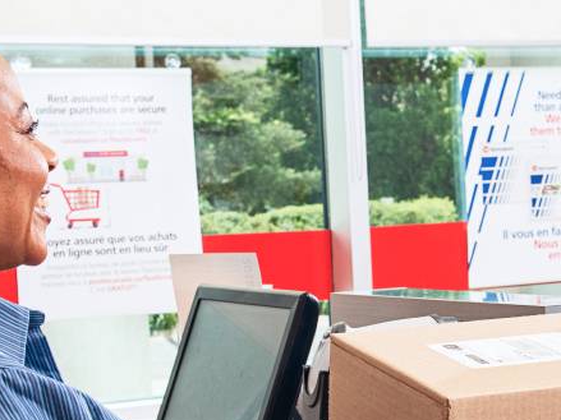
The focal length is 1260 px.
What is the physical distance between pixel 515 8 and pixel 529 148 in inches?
21.1

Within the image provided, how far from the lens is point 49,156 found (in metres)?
1.37

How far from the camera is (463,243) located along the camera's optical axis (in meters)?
4.38

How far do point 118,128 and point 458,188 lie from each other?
1.20 meters

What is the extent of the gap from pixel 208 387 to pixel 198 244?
1933 mm

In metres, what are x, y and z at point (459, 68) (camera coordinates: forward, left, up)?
(4.41, -0.63, 0.50)

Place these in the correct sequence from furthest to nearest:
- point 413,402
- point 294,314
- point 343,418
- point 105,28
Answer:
1. point 105,28
2. point 294,314
3. point 343,418
4. point 413,402

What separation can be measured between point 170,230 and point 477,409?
3.04 m

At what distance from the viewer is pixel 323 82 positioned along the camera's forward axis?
4264 millimetres

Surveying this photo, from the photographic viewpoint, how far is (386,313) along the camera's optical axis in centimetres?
222

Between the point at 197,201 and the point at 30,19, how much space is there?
78cm

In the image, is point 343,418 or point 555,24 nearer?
point 343,418

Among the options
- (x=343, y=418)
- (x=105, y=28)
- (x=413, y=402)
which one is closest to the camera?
(x=413, y=402)

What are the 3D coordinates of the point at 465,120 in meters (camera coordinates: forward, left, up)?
(4.43, -0.66, 0.32)

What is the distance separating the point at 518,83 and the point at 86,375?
5.95ft

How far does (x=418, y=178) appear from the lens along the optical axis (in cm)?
436

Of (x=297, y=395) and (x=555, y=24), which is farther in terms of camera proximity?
(x=555, y=24)

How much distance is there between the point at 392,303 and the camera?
219 centimetres

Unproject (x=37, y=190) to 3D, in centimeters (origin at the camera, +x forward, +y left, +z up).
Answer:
(135, 25, 2)

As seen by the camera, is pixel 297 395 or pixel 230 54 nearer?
pixel 297 395

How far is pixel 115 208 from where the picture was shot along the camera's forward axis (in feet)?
13.3

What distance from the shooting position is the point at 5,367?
1.11 metres

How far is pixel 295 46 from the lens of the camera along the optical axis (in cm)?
412
